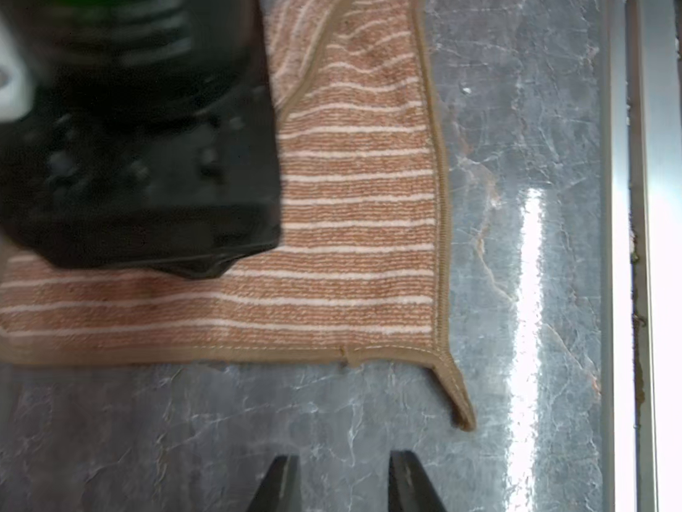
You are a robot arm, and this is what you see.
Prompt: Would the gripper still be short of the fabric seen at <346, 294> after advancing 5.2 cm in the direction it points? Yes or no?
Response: Yes.

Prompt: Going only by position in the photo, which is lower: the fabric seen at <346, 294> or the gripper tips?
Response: The gripper tips.

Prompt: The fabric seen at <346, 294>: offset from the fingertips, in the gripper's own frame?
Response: Right 0.1 cm / down 3.4 cm / forward 11.6 cm.

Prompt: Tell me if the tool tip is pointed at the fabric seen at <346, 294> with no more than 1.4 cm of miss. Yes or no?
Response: No.

